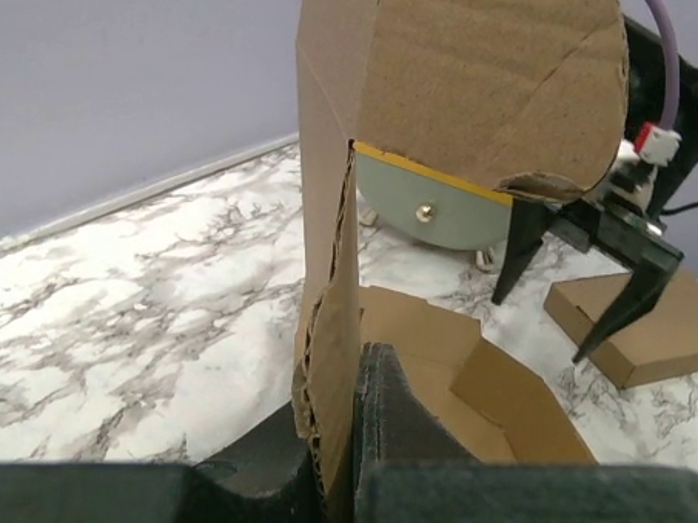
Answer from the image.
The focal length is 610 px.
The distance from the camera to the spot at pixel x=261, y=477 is 71 mm.
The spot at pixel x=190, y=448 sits 435 mm from the camera.
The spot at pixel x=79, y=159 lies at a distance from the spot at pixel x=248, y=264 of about 217 mm.
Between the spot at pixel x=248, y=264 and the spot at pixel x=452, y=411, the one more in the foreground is the spot at pixel x=452, y=411.
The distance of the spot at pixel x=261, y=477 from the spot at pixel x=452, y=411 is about 446 mm.
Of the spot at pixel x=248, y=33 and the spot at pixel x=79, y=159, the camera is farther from the spot at pixel x=248, y=33.
